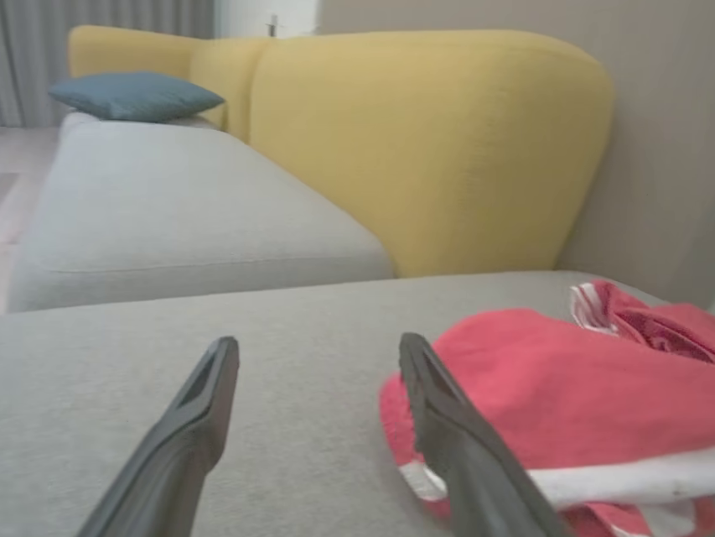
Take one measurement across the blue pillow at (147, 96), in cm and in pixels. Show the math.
True span ≈ 60.7 cm
Edges: (52, 96), (220, 96)
Apparent span = 220 - 52 = 168 px
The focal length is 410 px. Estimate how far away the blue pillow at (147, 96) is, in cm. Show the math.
Depth = focal length · true span / apparent span = 410 · 60.7 / 168 = 148.1 cm
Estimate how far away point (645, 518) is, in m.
0.188
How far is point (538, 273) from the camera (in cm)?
60.0
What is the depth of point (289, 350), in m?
0.319
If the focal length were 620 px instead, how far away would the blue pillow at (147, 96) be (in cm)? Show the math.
Depth = focal length · true span / apparent span = 620 · 60.7 / 168 = 224.0 cm
